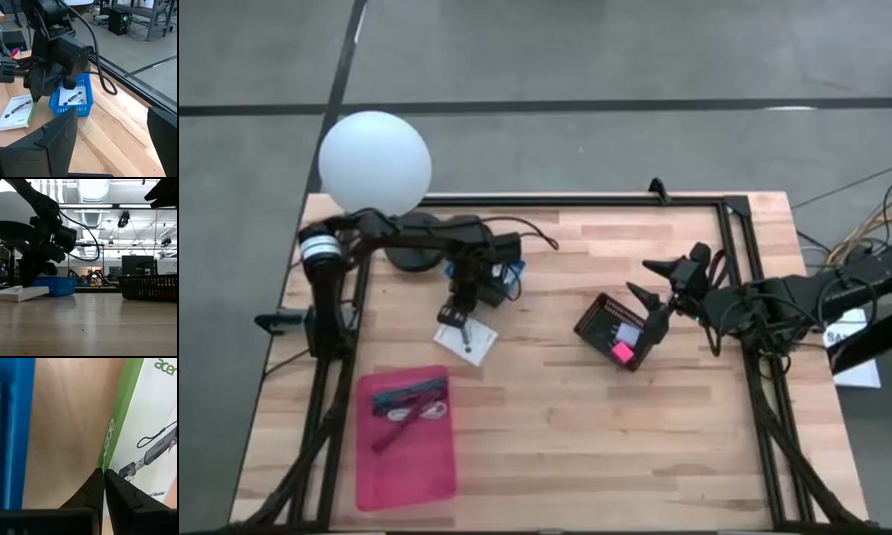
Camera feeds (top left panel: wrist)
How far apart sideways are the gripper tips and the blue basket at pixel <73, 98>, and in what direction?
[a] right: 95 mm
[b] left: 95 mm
b
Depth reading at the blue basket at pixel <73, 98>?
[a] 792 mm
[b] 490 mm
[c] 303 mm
b
